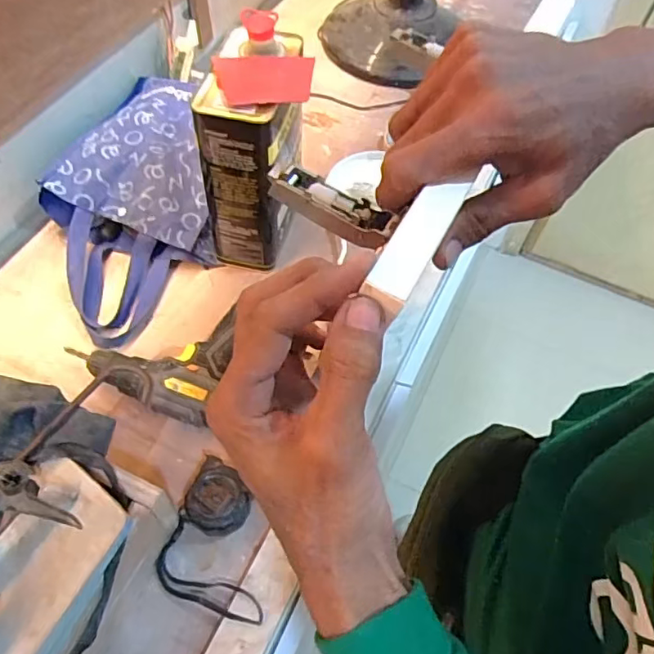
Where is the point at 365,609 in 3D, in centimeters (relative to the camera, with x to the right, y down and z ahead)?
(1.7, 12.8, 24.9)

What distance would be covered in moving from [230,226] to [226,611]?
1.421 feet

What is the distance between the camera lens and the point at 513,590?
35.9 cm

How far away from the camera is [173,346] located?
0.691 m

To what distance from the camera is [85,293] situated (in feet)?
2.324

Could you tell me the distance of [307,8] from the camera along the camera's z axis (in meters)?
1.134

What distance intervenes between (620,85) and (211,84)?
43.9 cm

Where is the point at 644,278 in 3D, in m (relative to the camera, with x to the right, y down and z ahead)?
(0.954, -0.146, 1.656)

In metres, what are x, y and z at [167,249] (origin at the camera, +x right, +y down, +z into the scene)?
(-0.217, -0.105, 0.749)

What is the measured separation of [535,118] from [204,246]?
0.557 meters

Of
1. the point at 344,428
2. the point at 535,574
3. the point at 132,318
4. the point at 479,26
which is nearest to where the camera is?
the point at 344,428

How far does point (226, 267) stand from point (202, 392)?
218 mm

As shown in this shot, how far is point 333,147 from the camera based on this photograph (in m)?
0.907

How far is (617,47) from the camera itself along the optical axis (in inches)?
11.93

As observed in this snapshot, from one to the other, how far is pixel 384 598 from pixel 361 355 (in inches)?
4.61

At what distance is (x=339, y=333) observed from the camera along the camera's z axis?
23.7 centimetres

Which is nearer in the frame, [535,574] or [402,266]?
[402,266]

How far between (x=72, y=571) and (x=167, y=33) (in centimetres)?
78.0

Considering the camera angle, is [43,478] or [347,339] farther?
[43,478]

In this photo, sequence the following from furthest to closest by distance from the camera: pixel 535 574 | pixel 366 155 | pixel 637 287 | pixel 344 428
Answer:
pixel 637 287 > pixel 366 155 > pixel 535 574 > pixel 344 428

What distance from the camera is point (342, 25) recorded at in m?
1.036

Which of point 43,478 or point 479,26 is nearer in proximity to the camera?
point 479,26

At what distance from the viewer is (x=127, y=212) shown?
28.90 inches
